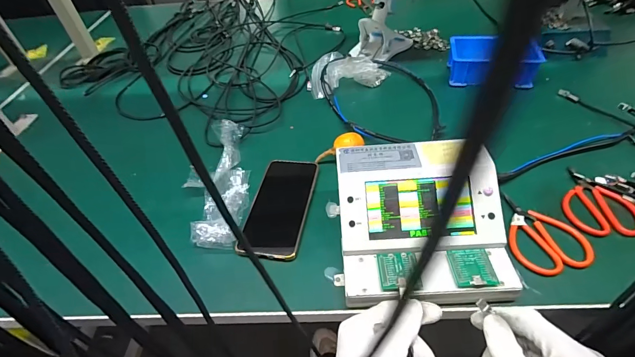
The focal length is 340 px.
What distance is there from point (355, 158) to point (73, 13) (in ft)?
2.50

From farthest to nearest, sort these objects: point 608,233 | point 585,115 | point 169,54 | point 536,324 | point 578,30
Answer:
point 169,54, point 578,30, point 585,115, point 608,233, point 536,324

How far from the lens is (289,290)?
1.332 feet

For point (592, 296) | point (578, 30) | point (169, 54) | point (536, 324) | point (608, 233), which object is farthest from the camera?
point (169, 54)

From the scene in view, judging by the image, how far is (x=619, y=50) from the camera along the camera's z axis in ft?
2.19

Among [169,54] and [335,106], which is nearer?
[335,106]

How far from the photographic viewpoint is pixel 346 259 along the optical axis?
0.37 metres

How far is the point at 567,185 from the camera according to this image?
0.44 metres

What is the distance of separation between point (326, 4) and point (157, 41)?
0.45m

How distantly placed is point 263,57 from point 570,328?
693 mm

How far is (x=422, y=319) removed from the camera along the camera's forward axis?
30.8 cm

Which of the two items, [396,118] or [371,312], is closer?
[371,312]

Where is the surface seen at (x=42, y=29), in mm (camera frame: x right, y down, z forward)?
(-852, -461, 1065)

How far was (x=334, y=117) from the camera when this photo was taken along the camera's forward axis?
58.3cm

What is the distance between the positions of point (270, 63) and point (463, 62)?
385mm

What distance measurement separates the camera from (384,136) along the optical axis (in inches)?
20.58

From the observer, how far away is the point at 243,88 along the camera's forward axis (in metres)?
0.69

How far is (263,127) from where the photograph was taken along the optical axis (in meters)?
0.58

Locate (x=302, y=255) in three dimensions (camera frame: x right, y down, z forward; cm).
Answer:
(-1.8, 9.5, 42.3)

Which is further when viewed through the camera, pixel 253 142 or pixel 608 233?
pixel 253 142

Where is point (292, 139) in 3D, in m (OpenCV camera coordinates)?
(-0.042, -0.065, 0.569)

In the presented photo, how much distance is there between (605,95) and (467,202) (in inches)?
15.35

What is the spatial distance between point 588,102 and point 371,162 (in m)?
0.42
